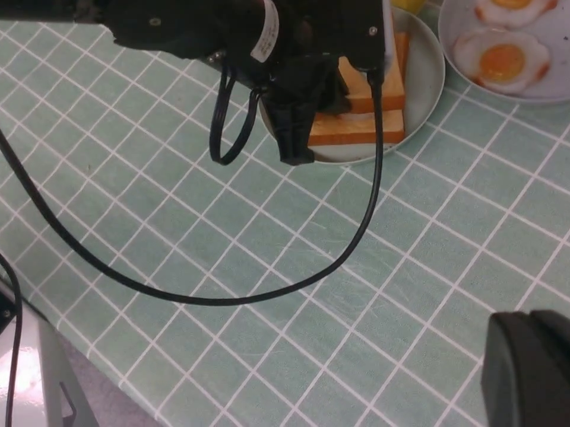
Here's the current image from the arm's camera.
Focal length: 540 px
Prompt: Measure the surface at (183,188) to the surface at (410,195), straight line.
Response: 23.9 centimetres

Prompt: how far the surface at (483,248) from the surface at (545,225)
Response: 5.4 centimetres

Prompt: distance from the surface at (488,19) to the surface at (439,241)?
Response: 23.8 centimetres

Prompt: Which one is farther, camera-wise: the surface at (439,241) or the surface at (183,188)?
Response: The surface at (183,188)

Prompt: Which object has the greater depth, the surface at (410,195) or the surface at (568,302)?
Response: The surface at (410,195)

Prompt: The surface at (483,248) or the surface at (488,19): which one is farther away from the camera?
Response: The surface at (488,19)

